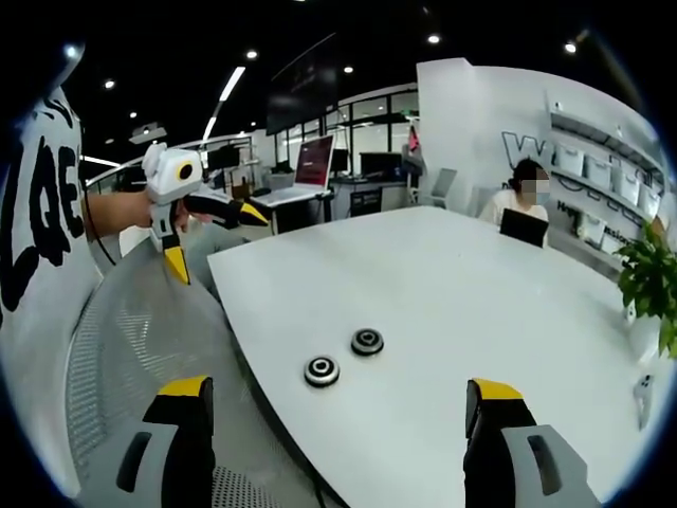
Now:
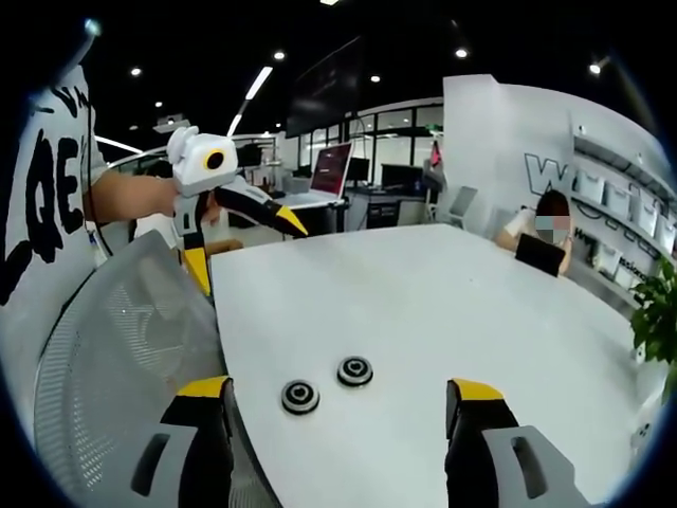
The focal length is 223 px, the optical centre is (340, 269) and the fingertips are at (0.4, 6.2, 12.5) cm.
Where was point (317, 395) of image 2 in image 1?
[337, 367]
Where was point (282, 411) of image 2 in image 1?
[306, 385]
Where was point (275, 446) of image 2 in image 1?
[305, 420]
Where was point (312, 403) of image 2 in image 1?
[333, 375]
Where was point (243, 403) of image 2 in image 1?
[267, 385]
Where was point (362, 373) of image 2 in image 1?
[374, 342]
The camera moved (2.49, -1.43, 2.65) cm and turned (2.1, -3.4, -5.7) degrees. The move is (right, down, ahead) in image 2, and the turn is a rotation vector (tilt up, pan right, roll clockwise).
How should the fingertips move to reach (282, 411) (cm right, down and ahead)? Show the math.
In image 1: (306, 385)
Lens distortion: too large to triangulate
Depth ≈ 21.3 cm
Right of the camera ≈ -6.6 cm
Down from the camera ≈ 16.2 cm
From the fingertips = (right, down, depth) − fingertips = (-6.6, 16.2, 21.3) − (0.4, 6.2, 12.5) = (-7.0, 10.0, 8.8) cm
Between the fingers? no
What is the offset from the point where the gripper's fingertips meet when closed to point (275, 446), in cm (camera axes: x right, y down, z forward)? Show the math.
In image 1: (305, 420)
Lens distortion: too large to triangulate
Depth ≈ 17.1 cm
Right of the camera ≈ -6.7 cm
Down from the camera ≈ 18.3 cm
From the fingertips = (right, down, depth) − fingertips = (-6.7, 18.3, 17.1) − (0.4, 6.2, 12.5) = (-7.1, 12.1, 4.6) cm
Between the fingers? no
